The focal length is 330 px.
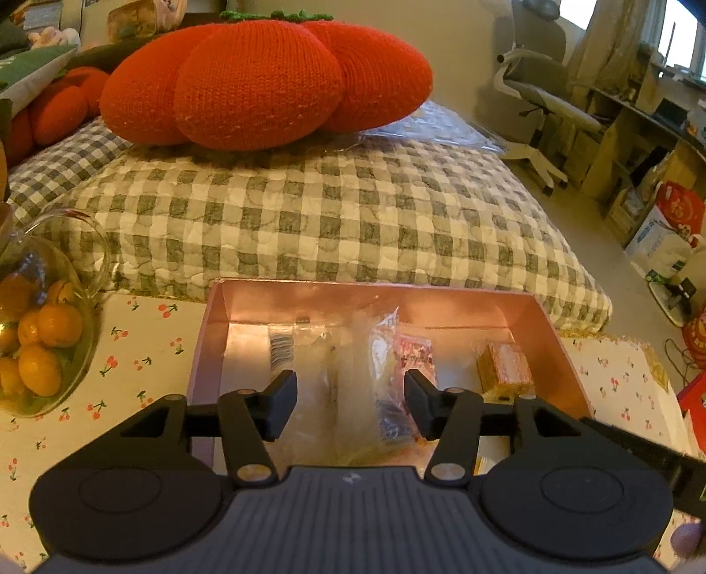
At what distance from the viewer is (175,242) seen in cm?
22.8

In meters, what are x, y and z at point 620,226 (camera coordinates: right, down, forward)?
(1.474, -0.401, 1.305)

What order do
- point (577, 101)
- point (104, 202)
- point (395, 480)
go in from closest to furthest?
point (395, 480) → point (104, 202) → point (577, 101)

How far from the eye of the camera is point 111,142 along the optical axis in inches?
13.72

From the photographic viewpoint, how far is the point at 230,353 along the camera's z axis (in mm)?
217

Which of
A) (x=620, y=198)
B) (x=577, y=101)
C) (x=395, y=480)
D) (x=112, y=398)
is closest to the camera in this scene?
(x=395, y=480)

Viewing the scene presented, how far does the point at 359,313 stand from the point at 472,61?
6.700 ft

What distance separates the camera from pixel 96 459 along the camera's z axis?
51 millimetres

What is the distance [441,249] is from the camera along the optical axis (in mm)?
257

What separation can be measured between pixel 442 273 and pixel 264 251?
0.14 meters

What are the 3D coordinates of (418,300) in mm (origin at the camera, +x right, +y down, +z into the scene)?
(51, 0, 239)

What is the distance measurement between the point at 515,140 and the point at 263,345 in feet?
7.31

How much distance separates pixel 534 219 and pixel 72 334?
1.395 ft

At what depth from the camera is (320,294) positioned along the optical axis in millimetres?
226

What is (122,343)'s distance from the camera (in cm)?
20.9

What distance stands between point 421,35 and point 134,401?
211.6cm

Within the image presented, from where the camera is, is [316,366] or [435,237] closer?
[316,366]

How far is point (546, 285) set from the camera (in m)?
0.27

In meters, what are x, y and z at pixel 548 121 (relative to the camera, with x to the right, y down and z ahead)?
(1.157, -1.043, 1.446)

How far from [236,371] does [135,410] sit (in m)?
0.08

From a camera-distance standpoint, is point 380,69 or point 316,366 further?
point 380,69

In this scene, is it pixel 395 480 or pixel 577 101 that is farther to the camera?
pixel 577 101

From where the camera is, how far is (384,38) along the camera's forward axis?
0.24 m
